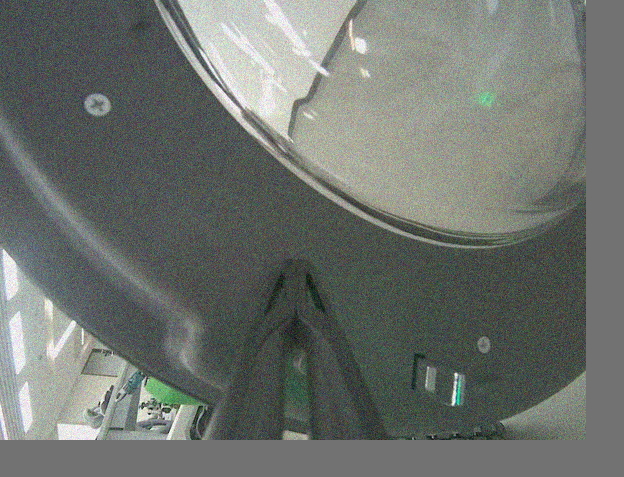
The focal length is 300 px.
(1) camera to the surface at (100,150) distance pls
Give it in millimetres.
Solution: Depth: 91 mm.
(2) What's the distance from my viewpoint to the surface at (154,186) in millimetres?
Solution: Looks like 95 mm.
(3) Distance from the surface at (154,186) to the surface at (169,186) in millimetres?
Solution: Straight line: 5 mm.
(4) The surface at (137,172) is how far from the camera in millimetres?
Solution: Roughly 93 mm.
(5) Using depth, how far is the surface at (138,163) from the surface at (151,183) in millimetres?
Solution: About 8 mm apart.
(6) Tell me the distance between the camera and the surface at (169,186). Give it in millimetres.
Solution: Roughly 96 mm.
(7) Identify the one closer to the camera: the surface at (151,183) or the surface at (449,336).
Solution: That would be the surface at (151,183).
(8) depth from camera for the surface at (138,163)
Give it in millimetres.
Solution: I'd say 93 mm.
